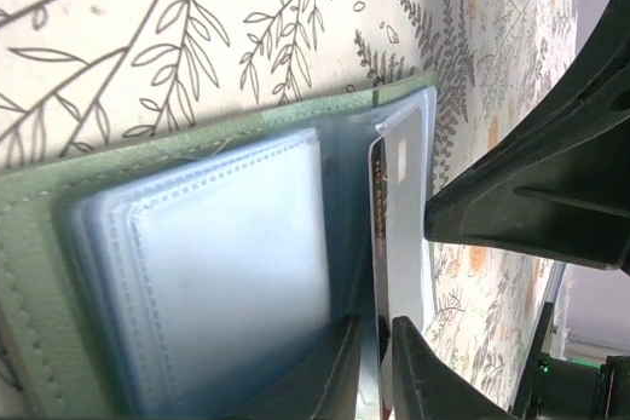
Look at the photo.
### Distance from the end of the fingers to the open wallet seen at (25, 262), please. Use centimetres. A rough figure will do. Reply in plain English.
Straight-line range from the fingertips to the open wallet seen at (25, 262): 9 centimetres.

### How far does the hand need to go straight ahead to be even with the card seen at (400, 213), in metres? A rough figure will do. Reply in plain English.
Ignoring sideways offset, the card seen at (400, 213) is ahead of the fingertips along the gripper's pointing direction by 0.03 metres.

